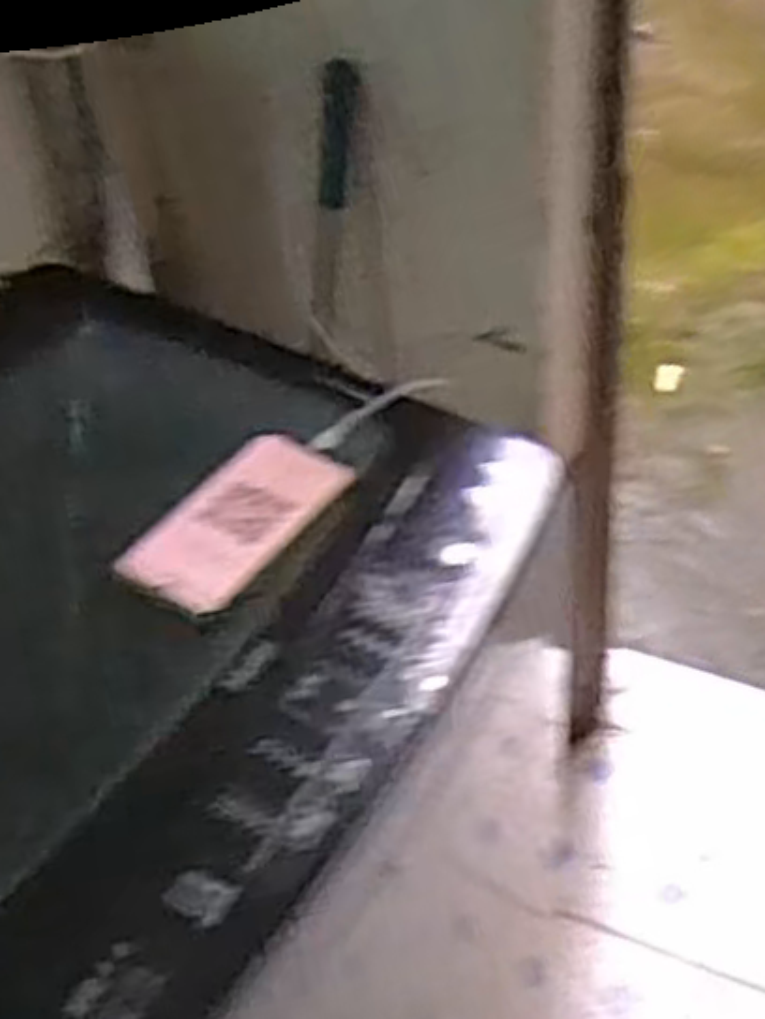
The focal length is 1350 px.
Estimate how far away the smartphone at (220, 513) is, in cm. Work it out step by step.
Edges: (155, 596), (314, 448)
Real size across the line of sight ≈ 13.8 cm
Apparent size = sqrt((314 - 155)^2 + (596 - 448)^2) = 217 px
Depth = focal length * real size / apparent size = 1350 * 13.8 / 217 = 85.9 cm
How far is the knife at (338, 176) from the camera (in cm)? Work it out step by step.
Edges: (340, 57), (328, 327)
Real size across the line of sight ≈ 26.0 cm
Apparent size = sqrt((340 - 328)^2 + (327 - 57)^2) = 270 px
Depth = focal length * real size / apparent size = 1350 * 26.0 / 270 = 130.0 cm
